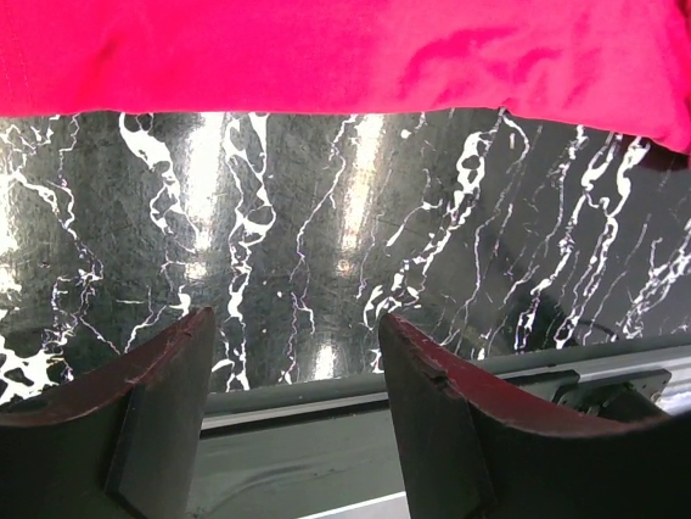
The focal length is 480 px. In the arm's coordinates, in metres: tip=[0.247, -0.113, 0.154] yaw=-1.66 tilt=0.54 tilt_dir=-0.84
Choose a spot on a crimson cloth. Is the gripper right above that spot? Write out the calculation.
Crimson cloth: pixel (576, 43)
Spot straight below the gripper: (202, 182)
Gap right in the image ≈ 0.242 m
Gap up in the image ≈ 0.074 m
Image right, in the arm's axes = (cos(yaw), sin(yaw)) = (cos(-1.66), sin(-1.66)) = (-0.089, -0.996)
Image up, in the arm's axes = (-sin(yaw), cos(yaw)) = (0.996, -0.089)
Move = gap right × image right + gap up × image up = 0.242 × (-0.089, -0.996) + 0.074 × (0.996, -0.089) = (0.052, -0.248) m
Goal = tip + move = (0.247, -0.113) + (0.052, -0.248) = (0.299, -0.361) m
Distance to move = √(0.052² + (-0.248)²) = 0.253 m
Lined up (within 0.02 m)? 0.253 ≥ 0.02, so no
